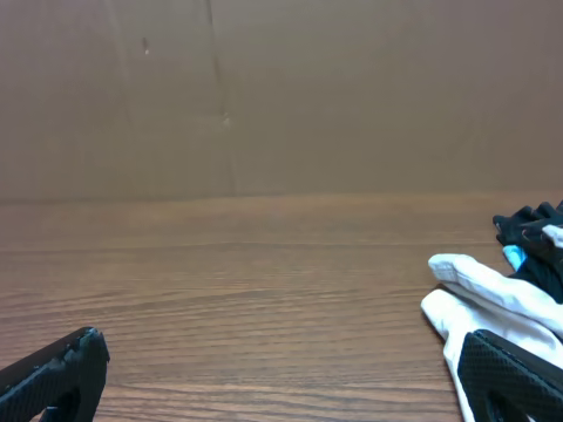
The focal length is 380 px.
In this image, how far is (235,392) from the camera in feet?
0.976

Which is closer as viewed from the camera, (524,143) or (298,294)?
(298,294)

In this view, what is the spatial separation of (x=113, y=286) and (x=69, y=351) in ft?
1.268

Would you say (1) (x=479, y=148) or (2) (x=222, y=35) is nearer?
(2) (x=222, y=35)

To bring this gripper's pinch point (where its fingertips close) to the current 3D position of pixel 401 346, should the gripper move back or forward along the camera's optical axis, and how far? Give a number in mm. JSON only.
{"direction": "forward", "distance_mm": 234}

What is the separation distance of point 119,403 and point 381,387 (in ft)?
0.669

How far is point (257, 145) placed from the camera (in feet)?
1.974

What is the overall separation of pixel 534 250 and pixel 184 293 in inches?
14.80

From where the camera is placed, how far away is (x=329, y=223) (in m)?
0.536

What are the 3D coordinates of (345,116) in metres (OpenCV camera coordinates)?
(0.096, -0.142, 0.573)

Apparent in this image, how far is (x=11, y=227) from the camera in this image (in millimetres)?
583

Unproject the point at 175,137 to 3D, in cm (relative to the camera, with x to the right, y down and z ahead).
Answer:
(-16.8, -11.6, 60.2)

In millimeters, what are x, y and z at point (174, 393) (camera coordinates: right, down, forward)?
(-85, 144, 300)

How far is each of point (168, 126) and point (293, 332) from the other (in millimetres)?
393

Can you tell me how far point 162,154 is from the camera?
616 mm

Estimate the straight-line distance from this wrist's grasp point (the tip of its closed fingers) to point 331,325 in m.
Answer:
0.275

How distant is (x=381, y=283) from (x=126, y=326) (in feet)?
0.867

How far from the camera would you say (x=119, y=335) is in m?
0.360

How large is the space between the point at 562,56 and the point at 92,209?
0.744 metres

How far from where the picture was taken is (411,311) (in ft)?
1.205

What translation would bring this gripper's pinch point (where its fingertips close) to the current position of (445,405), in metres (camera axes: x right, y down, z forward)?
(0.119, 0.107, 0.181)

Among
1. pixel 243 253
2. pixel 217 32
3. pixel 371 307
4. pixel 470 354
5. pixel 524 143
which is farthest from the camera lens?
pixel 524 143

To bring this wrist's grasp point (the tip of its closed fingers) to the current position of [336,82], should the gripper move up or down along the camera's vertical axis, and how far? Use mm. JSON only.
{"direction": "up", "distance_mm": 221}

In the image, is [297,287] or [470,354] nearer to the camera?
[470,354]

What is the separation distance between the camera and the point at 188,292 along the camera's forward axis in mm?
416

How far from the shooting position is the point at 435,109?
56.2cm

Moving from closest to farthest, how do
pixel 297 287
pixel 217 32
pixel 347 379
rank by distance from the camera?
pixel 347 379 < pixel 297 287 < pixel 217 32
